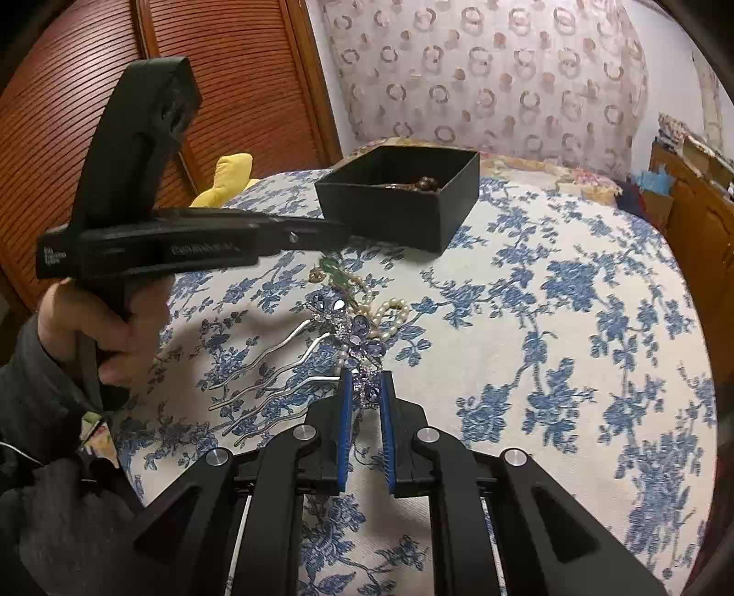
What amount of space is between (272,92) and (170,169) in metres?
0.555

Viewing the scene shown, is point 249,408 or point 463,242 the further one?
point 463,242

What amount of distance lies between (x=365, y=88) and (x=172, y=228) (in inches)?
91.68

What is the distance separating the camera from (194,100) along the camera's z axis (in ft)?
0.370

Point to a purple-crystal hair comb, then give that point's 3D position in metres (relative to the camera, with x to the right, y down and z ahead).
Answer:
(353, 334), at (-0.006, 0.013, 0.149)

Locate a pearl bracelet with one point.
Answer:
(390,312)

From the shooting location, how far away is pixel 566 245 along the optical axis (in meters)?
0.212

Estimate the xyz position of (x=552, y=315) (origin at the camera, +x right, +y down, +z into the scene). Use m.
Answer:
(0.130, 0.004, 0.166)

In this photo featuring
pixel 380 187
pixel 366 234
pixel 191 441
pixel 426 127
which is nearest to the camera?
pixel 191 441

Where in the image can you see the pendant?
(330, 271)

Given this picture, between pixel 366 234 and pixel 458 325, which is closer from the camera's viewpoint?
pixel 458 325

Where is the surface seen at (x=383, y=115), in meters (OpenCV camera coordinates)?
(0.137, -1.512, 1.821)

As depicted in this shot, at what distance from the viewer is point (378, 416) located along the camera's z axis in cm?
14.7

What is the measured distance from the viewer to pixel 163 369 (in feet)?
0.650

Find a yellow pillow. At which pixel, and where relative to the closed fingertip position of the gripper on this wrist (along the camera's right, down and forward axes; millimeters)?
[231,176], offset (-351, -383, 489)

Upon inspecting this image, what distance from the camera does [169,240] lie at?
81 mm

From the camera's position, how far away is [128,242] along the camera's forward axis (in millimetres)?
74

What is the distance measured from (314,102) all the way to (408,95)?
0.944 meters

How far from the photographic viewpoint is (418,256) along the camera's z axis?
9.23 inches

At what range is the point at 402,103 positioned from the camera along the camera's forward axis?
168.8 cm

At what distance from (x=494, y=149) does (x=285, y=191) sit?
1.883 metres
